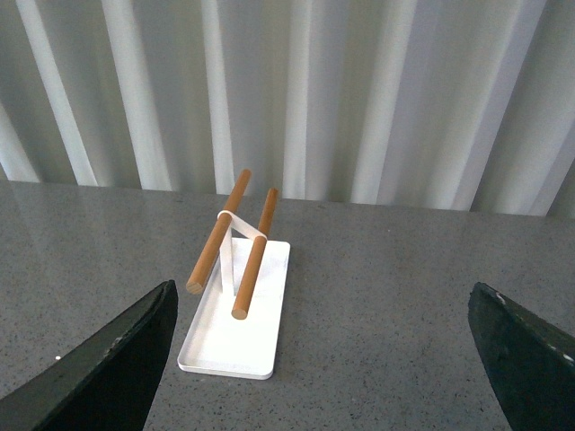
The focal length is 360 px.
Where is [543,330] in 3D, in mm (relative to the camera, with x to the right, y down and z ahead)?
(56, 24, 78)

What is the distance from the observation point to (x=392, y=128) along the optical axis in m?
0.628

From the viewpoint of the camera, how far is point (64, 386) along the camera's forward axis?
6.1 centimetres

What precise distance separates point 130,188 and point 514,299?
74.3 cm

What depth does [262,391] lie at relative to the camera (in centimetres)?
37.1

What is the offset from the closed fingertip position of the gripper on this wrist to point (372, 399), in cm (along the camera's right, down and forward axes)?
(8.0, 16.3, 26.7)

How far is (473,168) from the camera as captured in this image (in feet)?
2.183

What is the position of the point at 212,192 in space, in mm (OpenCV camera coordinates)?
(-157, -60, 759)

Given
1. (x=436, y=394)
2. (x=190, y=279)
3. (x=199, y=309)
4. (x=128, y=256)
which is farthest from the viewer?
(x=128, y=256)

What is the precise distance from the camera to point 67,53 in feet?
1.996

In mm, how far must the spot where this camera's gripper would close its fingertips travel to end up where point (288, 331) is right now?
357

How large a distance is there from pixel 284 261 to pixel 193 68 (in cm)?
37.2

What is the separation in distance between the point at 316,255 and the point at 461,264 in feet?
0.765

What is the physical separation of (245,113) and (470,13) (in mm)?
390

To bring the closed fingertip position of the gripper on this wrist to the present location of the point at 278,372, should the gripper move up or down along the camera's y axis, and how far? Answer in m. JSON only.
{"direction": "down", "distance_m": 0.144}

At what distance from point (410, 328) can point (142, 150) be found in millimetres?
566

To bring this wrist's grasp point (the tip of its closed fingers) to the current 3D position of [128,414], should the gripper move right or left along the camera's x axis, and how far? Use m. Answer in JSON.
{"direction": "left", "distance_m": 0.043}

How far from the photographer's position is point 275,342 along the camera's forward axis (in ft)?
1.375

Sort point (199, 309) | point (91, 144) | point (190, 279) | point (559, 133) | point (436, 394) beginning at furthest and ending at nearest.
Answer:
point (91, 144)
point (559, 133)
point (199, 309)
point (436, 394)
point (190, 279)

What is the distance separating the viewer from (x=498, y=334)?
8.7 cm

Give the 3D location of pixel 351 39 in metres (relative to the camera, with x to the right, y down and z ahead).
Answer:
(0.104, -0.291, 0.573)

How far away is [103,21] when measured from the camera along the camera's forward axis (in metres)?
0.596

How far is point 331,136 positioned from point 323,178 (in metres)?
0.086

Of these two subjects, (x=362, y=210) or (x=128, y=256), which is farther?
(x=362, y=210)

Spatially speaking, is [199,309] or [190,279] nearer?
[190,279]

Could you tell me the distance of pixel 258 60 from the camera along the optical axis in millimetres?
604

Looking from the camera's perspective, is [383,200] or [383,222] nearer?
[383,222]
